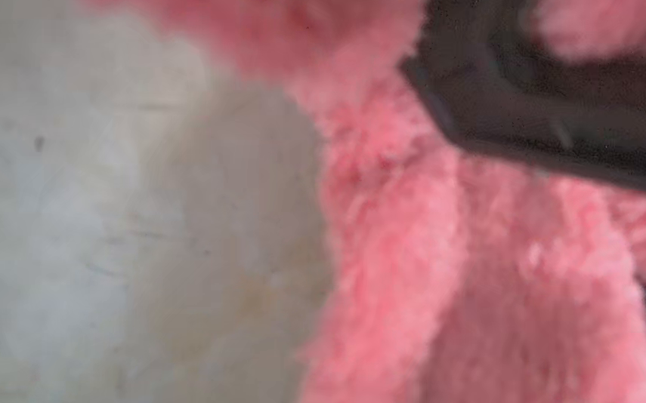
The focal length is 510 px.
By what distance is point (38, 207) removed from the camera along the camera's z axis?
0.090 meters

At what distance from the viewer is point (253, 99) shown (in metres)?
0.090

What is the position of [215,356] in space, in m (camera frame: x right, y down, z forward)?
(-0.016, 0.023, 0.093)

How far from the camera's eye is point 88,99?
0.089 meters

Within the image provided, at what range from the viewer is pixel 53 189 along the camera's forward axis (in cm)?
8.9

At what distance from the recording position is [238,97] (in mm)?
90

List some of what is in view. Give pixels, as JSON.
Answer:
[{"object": "rag", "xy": [472, 386]}]

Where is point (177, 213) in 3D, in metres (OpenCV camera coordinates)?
(-0.021, 0.002, 0.091)

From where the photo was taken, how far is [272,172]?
9.1 centimetres

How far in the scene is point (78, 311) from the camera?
0.091 metres

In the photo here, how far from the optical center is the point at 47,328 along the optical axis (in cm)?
9.1
